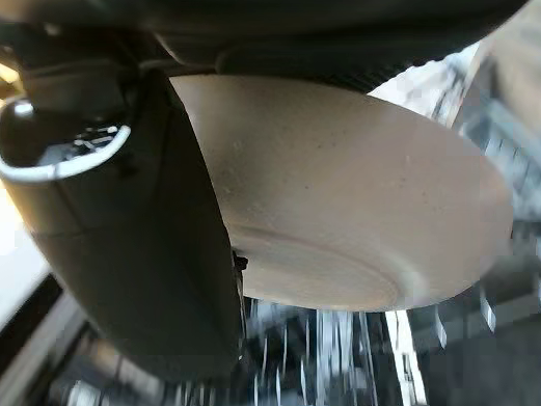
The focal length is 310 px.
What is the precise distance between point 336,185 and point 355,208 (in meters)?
0.011

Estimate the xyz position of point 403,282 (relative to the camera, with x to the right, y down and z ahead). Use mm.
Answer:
(51, 31, 125)

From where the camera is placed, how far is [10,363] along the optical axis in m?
0.194

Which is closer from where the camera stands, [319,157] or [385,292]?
[319,157]

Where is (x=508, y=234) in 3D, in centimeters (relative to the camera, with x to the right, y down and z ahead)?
(8.5, 1.1, 11.9)

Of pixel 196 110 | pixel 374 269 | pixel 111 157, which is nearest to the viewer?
pixel 111 157

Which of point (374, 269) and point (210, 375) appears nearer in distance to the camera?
point (210, 375)

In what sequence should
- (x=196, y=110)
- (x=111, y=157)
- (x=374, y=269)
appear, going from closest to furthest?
(x=111, y=157) < (x=196, y=110) < (x=374, y=269)

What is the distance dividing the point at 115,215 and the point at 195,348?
0.138 feet

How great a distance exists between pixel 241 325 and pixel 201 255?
1.37 inches

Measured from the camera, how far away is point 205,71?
0.223 ft

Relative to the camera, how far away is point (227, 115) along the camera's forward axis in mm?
79

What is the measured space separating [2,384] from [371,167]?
25.5cm

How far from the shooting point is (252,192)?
0.090m

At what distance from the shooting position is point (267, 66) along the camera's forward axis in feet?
0.222

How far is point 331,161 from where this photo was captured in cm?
8.7

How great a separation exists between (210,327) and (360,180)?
0.187 ft

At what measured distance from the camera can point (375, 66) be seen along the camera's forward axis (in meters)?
0.068

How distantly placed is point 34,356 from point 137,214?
238 mm

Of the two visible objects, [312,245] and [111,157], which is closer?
[111,157]

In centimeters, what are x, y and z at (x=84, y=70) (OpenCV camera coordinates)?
(-2.9, -2.1, 4.8)

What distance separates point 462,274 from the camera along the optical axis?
126 millimetres

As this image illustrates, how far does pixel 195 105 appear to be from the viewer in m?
0.076
